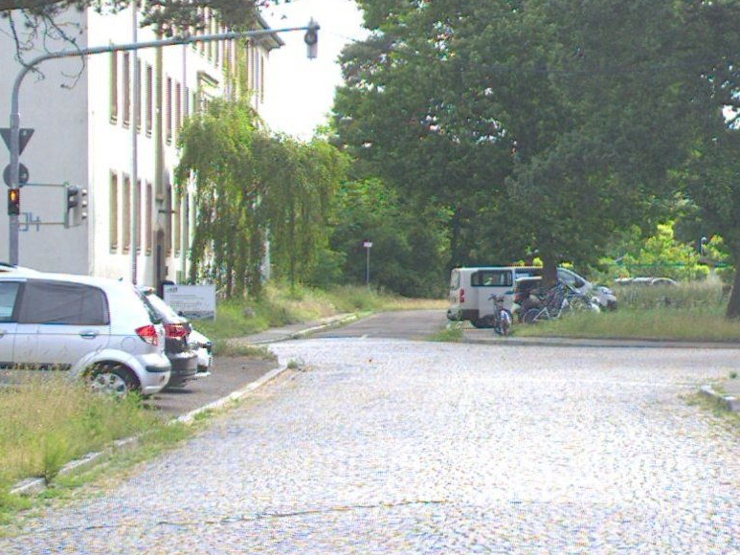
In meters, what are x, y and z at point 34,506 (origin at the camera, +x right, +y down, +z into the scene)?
(-2.17, 1.48, 21.38)

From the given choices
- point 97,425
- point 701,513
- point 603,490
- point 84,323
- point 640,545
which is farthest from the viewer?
point 84,323

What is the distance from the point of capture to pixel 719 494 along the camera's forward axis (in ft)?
74.4

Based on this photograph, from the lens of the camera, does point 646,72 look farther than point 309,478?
Yes

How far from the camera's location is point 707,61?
75224mm

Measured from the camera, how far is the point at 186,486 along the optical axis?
23279 millimetres

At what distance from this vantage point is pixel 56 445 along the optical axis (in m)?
24.8

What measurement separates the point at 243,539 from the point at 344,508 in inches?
95.3

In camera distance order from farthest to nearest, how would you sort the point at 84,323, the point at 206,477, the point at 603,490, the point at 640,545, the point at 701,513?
the point at 84,323 > the point at 206,477 > the point at 603,490 > the point at 701,513 > the point at 640,545

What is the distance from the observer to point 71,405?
95.5ft

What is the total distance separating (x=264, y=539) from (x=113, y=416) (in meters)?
9.89

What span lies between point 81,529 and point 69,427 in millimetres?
8334

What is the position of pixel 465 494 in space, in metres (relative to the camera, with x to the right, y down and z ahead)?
(0.64, 1.44, 21.97)

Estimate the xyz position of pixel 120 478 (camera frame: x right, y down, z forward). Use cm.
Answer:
(-187, 150, 2476)

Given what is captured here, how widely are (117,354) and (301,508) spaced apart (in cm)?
1378

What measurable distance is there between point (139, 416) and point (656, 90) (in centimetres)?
4900

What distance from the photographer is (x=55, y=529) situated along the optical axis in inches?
787

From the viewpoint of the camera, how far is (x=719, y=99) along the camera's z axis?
246ft

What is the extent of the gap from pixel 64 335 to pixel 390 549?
1726cm

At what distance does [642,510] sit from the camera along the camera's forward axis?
2094 centimetres

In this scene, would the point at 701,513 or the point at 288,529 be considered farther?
the point at 701,513

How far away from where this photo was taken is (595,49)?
78294 millimetres

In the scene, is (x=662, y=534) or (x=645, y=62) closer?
(x=662, y=534)
